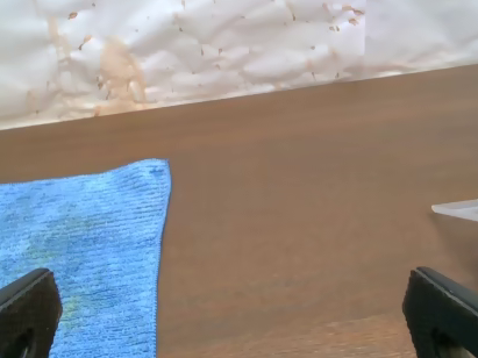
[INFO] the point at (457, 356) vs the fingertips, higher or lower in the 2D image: Lower.
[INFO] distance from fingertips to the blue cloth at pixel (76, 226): 12.9 inches.
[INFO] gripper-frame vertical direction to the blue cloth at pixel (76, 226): Down.
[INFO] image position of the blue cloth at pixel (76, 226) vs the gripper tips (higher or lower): Higher.
